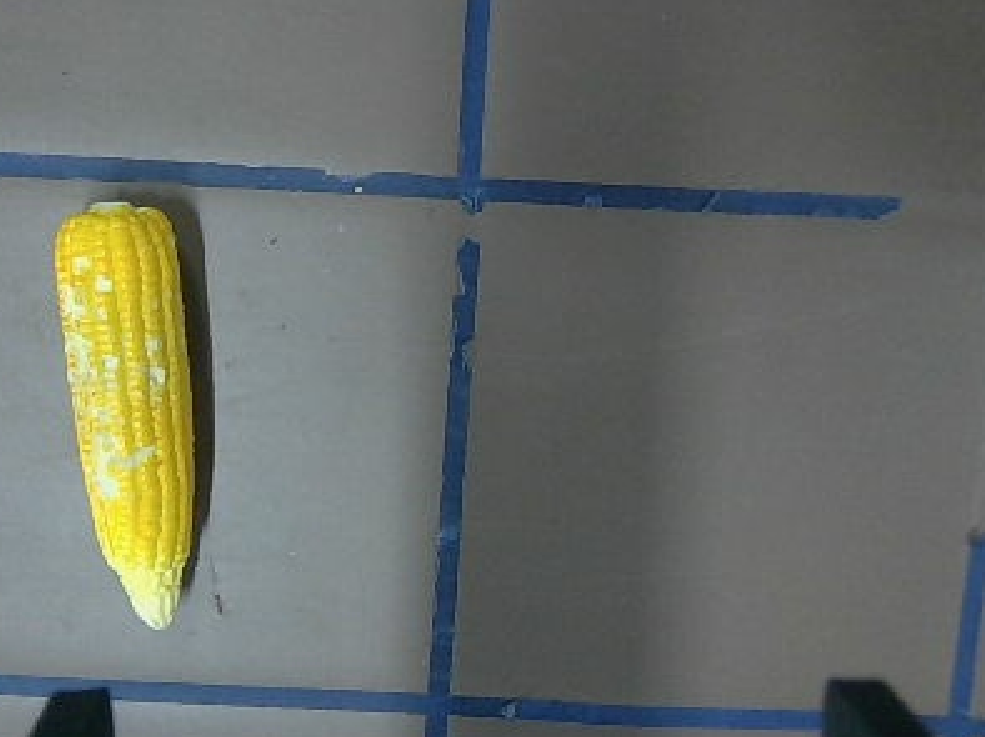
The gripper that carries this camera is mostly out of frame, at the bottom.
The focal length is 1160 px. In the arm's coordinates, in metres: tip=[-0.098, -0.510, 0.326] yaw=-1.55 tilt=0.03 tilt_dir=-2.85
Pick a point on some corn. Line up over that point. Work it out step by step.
Corn: pixel (121, 298)
Spot straight below the gripper: (397, 317)
Gap right in the image ≈ -0.109 m
Gap up in the image ≈ 0.017 m
Image right, in the arm's axes = (cos(yaw), sin(yaw)) = (cos(-1.55), sin(-1.55)) = (0.021, -1.000)
Image up, in the arm's axes = (-sin(yaw), cos(yaw)) = (1.000, 0.021)
Move = gap right × image right + gap up × image up = -0.109 × (0.021, -1.000) + 0.017 × (1.000, 0.021) = (0.015, 0.109) m
New position = tip + move = (-0.098, -0.510) + (0.015, 0.109) = (-0.083, -0.401) m
Distance to move = √(0.015² + 0.109²) = 0.110 m
Lined up before moving (within 0.02 m)? 0.110 ≥ 0.02, so no
